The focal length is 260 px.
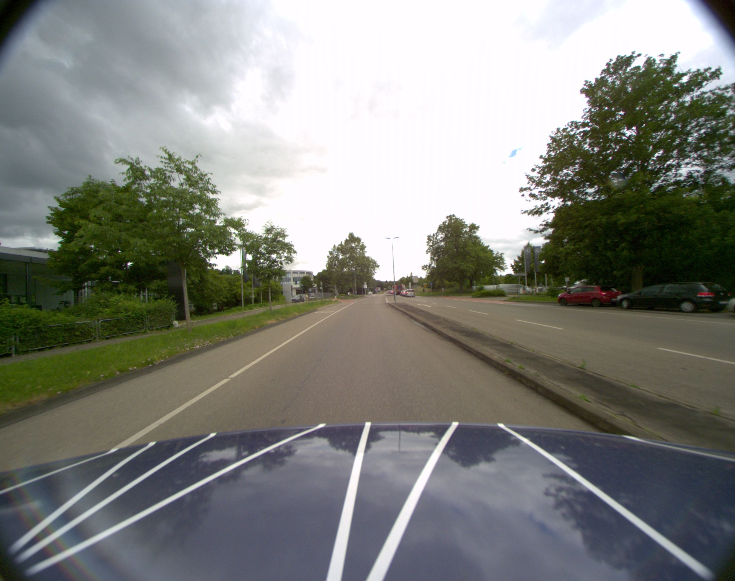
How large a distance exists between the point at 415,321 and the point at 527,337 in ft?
17.8

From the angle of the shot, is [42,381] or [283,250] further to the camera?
[283,250]

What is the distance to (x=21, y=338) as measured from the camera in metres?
8.85

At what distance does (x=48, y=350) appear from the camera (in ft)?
31.1

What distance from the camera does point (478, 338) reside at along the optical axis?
8298mm

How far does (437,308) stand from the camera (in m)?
23.6

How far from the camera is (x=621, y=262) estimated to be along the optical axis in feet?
57.2

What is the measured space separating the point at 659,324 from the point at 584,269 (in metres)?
21.3

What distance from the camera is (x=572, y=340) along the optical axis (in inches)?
312

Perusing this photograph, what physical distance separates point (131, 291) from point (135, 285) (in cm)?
191

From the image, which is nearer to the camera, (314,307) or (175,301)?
(175,301)

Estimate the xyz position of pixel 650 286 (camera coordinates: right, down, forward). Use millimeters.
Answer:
(24927, -588, 22845)

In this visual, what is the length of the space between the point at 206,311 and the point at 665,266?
44397 millimetres

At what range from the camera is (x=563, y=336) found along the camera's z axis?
8.65 m

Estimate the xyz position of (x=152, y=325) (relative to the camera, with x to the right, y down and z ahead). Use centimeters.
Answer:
(-1182, 176, 1408)

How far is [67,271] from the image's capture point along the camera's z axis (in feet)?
53.9

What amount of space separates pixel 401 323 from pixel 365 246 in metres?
59.8

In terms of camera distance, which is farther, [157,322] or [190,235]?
[157,322]

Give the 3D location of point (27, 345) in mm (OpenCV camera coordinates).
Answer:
(-11963, 1823, 9034)

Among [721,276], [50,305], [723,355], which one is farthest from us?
[50,305]

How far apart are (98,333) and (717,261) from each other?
122ft

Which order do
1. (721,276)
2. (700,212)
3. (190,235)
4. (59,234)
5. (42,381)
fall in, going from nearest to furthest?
(42,381)
(190,235)
(700,212)
(59,234)
(721,276)

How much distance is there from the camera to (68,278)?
17647mm
